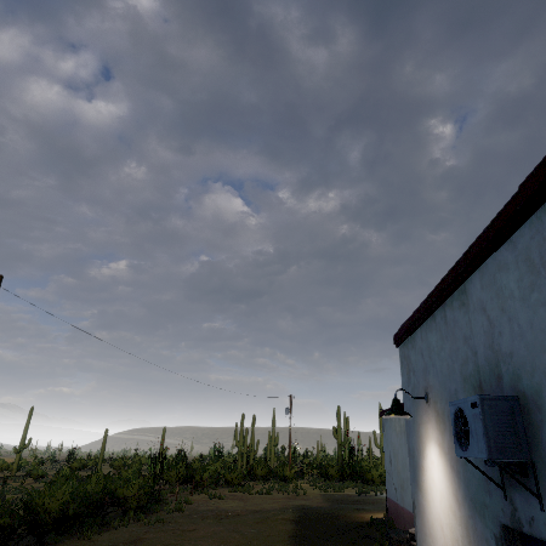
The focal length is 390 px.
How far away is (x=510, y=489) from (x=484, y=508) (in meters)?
0.74

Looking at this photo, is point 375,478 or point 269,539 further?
point 375,478

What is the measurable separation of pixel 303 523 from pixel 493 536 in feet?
45.1

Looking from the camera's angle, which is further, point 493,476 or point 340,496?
point 340,496

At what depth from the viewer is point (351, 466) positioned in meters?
40.2

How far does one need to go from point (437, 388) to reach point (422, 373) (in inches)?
28.8

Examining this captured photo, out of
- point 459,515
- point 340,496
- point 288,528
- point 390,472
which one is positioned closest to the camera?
point 459,515

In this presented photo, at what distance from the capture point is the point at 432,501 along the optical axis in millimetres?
6008

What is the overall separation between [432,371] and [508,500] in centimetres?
240

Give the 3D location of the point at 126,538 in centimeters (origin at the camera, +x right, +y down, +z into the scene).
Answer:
(-495, 908, 1383)

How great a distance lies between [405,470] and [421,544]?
7734 mm

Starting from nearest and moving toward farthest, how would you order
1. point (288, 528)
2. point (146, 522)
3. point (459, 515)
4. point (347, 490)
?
point (459, 515), point (288, 528), point (146, 522), point (347, 490)

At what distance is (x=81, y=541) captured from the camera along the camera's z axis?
13620 mm

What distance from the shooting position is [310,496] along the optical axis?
27965mm

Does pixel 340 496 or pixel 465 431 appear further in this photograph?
pixel 340 496

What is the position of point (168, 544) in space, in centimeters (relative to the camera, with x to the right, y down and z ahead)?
(-321, 841, 1246)

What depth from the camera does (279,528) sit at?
14.4 meters

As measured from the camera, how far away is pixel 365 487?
34336 mm

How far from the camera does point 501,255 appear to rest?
3886 millimetres

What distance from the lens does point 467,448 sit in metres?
3.91

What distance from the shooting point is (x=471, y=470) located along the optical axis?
181 inches

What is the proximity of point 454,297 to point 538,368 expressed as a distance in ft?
6.43

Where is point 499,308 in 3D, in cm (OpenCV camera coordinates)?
(238, 37, 393)
